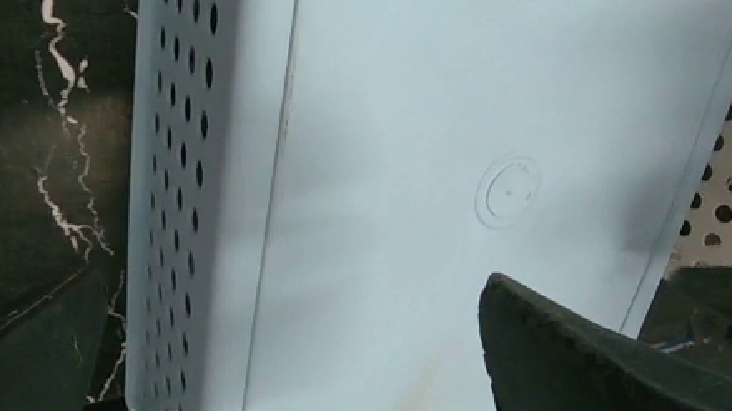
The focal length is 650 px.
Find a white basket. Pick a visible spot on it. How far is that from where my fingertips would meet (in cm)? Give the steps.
Where the fingertips would meet: pixel (287, 275), depth ≈ 14.9 cm
White basket: pixel (450, 22), depth ≈ 17.3 cm
Ahead = object depth - fingertip depth = 17.3 - 14.9 = 2.4 cm
Right of the fingertips ≈ 4.3 cm
Down from the fingertips ≈ -6.4 cm
Total distance = sqrt(ahead^2 + right^2 + down^2) = sqrt(2.4^2 + 4.3^2 + (-6.4)^2) = 8.1 cm
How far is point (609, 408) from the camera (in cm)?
8.4
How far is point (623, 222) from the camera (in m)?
0.237
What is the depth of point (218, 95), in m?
0.164
